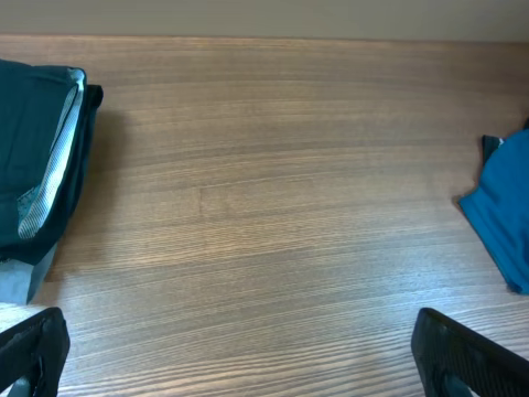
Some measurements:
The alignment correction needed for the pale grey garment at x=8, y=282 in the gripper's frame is 23.9 cm to the left and 16.3 cm down.
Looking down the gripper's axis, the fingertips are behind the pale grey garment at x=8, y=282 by 21.5 cm.
